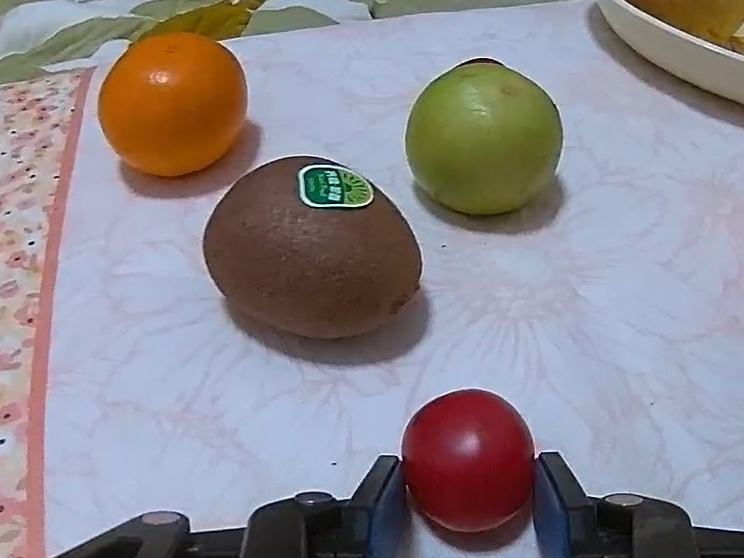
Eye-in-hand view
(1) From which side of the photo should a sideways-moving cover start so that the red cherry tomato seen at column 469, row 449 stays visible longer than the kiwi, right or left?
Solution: Left.
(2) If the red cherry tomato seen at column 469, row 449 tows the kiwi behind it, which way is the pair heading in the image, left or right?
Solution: Right.
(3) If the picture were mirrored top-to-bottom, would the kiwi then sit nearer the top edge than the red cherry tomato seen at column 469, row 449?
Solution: No.
